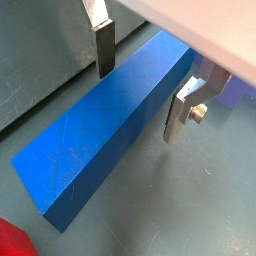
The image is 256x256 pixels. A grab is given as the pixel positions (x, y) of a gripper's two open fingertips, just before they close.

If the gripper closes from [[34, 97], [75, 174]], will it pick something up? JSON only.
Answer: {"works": false, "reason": "finger_hits_object"}

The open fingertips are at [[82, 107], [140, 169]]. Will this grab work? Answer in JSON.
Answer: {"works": true}

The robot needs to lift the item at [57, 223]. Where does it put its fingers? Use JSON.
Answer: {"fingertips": [[105, 80], [171, 131]]}

